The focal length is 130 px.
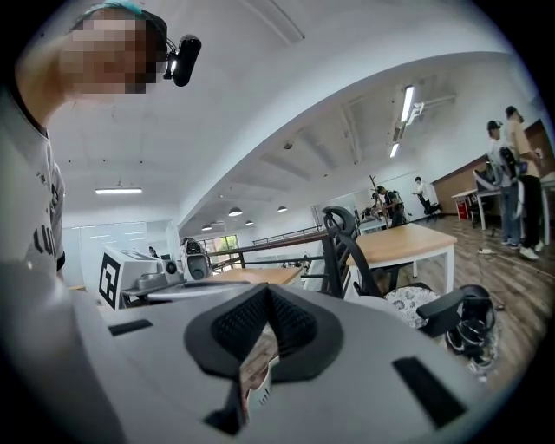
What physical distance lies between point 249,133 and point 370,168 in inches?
206.57

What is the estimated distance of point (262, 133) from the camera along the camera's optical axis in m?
1.351

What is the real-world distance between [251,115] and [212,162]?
42.49 inches

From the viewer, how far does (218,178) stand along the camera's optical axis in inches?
76.86

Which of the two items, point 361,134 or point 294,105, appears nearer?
point 294,105

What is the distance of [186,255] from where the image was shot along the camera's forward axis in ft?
5.644

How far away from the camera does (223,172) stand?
187.3 centimetres

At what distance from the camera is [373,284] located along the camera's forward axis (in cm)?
40.3

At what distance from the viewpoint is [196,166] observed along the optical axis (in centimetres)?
245.9

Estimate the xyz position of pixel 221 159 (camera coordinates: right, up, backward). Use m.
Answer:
(-0.841, 1.013, -1.928)

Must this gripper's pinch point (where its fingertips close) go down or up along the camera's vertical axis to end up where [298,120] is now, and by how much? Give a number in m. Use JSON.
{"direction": "up", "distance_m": 1.072}

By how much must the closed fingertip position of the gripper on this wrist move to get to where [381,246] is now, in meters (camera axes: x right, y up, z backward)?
(0.933, -0.162, -0.815)

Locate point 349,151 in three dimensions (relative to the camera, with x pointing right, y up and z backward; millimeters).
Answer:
(2744, 2526, -3989)

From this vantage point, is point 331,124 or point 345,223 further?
point 331,124

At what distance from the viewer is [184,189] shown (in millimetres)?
3015

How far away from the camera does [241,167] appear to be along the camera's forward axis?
1786 millimetres

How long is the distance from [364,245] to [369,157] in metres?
5.134

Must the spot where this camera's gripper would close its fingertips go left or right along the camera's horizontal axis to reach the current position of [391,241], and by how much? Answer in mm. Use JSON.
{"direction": "right", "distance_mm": 1068}

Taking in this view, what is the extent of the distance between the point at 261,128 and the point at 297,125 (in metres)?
0.442

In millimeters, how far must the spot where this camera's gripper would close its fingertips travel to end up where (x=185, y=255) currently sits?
2122

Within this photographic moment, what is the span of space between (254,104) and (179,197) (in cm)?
314.8

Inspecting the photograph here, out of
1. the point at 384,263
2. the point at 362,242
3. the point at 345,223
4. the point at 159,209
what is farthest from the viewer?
the point at 159,209

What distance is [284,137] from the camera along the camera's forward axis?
1350 mm

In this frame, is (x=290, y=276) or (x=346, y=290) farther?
(x=346, y=290)

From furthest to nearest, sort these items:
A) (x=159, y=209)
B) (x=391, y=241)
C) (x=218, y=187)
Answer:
(x=159, y=209)
(x=218, y=187)
(x=391, y=241)

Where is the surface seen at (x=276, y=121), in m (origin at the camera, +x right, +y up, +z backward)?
(0.029, 1.080, -1.218)

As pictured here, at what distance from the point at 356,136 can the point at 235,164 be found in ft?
12.559
